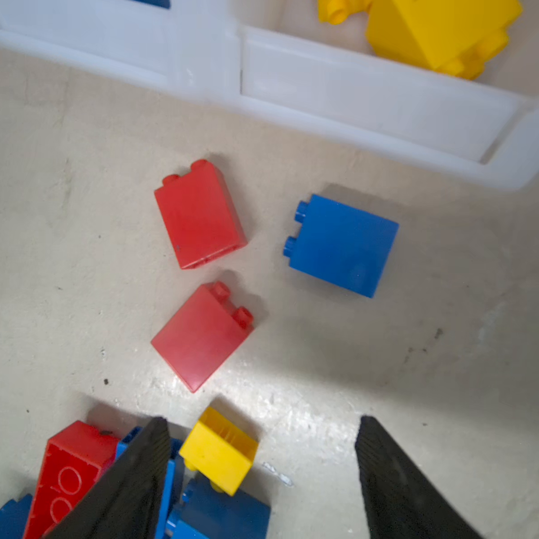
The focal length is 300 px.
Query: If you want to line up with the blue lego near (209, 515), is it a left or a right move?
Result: left
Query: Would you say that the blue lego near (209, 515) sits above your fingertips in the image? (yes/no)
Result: No.
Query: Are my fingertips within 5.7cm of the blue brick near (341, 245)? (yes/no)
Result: No.
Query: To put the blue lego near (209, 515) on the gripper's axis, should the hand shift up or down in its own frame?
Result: down
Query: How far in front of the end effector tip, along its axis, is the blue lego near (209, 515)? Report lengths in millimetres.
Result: 13
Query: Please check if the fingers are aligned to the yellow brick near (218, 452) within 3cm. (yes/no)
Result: No.
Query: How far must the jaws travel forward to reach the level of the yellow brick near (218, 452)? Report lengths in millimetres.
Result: 29
